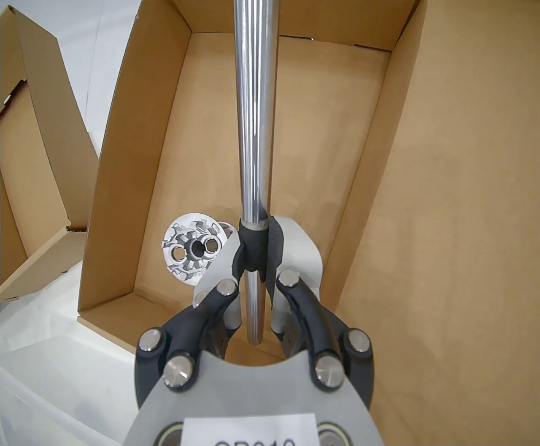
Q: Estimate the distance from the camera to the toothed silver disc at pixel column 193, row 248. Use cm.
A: 15.8 cm
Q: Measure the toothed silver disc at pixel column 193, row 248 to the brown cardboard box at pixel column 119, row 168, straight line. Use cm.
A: 10.2 cm
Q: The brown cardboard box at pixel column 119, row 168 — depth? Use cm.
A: 17.5 cm
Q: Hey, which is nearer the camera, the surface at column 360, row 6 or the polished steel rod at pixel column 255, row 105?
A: the polished steel rod at pixel column 255, row 105
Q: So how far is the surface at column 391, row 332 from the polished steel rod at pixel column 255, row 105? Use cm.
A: 13.8 cm
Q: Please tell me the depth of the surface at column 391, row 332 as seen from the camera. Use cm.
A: 11.4 cm
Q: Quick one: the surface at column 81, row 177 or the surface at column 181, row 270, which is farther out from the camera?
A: the surface at column 81, row 177
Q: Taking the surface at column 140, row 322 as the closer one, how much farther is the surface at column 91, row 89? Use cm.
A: 3.6 cm
